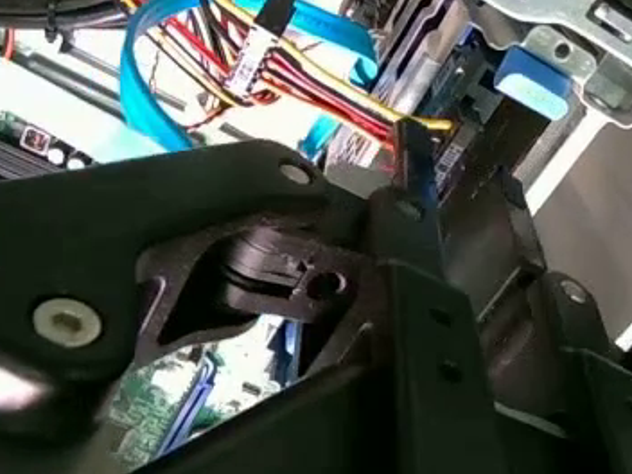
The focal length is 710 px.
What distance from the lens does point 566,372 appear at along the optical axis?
0.101 metres

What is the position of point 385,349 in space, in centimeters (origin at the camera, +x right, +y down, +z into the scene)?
(0.9, 1.4, 8.6)

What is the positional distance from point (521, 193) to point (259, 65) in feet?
0.207

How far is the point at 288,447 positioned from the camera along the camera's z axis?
75 millimetres

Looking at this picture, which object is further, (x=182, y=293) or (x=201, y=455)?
(x=182, y=293)

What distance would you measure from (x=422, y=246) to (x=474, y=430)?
0.039m

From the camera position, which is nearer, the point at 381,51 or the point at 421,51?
the point at 421,51

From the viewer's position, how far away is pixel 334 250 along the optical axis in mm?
109

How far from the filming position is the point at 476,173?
16.8 centimetres

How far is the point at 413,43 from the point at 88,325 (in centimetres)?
15.6

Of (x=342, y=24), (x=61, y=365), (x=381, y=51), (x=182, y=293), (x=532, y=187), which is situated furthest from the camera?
(x=381, y=51)

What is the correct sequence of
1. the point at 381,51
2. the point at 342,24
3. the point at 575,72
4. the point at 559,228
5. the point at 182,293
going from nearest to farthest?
the point at 182,293, the point at 575,72, the point at 342,24, the point at 381,51, the point at 559,228

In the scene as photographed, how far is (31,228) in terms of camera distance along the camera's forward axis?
0.080 m

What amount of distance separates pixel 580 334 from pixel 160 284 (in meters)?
0.066

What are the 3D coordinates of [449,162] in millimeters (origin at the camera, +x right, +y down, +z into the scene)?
(31, -17, 161)

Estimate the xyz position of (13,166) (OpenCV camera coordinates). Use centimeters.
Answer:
(-13.3, -3.2, 33.3)

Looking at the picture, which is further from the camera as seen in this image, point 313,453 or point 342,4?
point 342,4

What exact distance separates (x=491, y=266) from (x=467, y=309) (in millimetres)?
46

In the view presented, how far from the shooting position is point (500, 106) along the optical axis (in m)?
0.163

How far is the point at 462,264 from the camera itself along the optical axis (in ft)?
0.488

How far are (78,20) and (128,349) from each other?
0.221m

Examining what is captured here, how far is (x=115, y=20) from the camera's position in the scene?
26.6 cm

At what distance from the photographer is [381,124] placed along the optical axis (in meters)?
0.163
